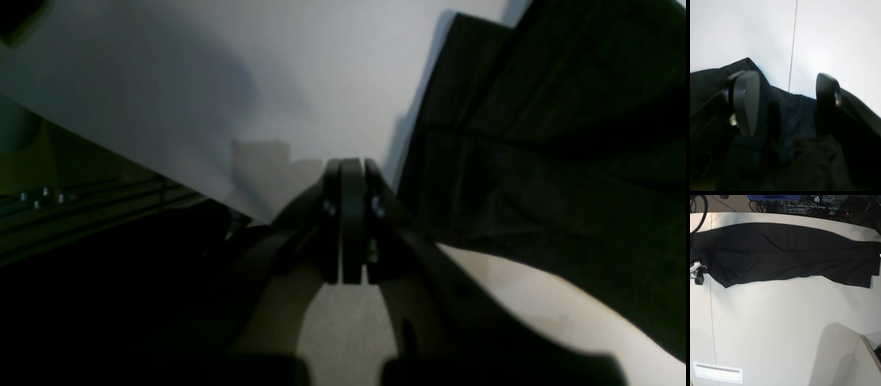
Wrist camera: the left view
In this image, is the spot at pixel column 607, row 177 over 22 cm away from the camera? Answer yes or no. No
Based on this photo, what's the distance between the spot at pixel column 420, row 253 and the cloth seen at column 562, row 160? (in cm) 13.7 cm
Give an estimate of the distance between the spot at pixel column 459, row 140 and the spot at pixel column 238, row 172. (in cm) 16.0 cm
